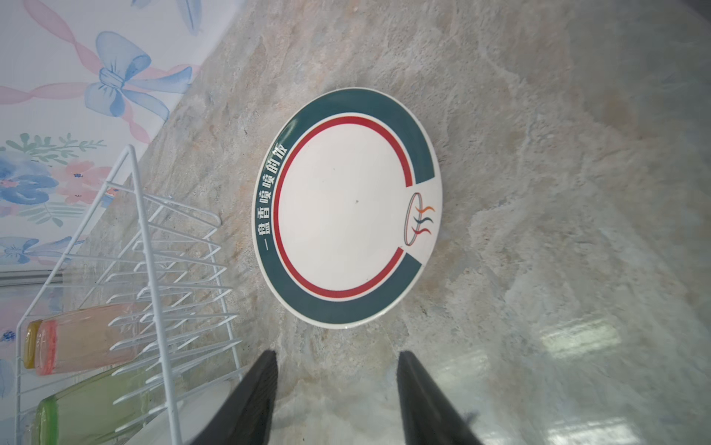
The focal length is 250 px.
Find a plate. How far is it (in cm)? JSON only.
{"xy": [346, 204], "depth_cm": 21.7}
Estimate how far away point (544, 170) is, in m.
0.155
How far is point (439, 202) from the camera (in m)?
0.155
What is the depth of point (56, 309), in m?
0.721
